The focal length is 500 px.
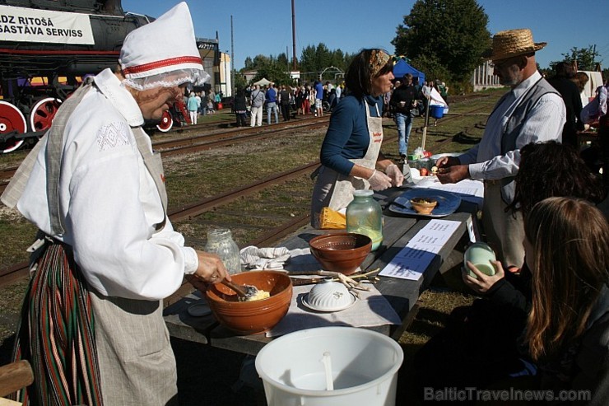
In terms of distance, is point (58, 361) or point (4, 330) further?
point (4, 330)

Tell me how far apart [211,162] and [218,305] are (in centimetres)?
1017

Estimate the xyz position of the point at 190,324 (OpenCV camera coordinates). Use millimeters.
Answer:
(-493, 523, 2158)

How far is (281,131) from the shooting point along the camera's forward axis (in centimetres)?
1911

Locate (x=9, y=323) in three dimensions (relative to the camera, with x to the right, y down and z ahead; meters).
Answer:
(-2.43, 0.99, 4.11)

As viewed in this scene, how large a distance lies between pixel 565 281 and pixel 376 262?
1.12 m

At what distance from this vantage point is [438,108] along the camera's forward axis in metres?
12.2

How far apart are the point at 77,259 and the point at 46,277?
33 cm

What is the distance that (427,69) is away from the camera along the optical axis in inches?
2235

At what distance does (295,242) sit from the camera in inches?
126

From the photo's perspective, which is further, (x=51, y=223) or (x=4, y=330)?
(x=4, y=330)

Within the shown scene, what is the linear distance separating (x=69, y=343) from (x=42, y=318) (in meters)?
0.14

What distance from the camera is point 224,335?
6.73ft

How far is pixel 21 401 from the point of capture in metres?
1.88

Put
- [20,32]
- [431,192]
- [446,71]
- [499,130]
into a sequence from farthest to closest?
[446,71] → [20,32] → [431,192] → [499,130]

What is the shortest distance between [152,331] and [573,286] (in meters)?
1.54

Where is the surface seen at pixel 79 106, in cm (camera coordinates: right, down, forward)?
(-76, -33, 169)

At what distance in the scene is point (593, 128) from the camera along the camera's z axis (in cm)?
925

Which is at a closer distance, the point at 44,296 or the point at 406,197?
the point at 44,296

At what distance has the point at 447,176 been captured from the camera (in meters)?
3.76

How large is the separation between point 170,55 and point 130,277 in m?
0.81

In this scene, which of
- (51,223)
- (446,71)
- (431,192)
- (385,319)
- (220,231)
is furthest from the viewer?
(446,71)

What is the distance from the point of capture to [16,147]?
13656mm
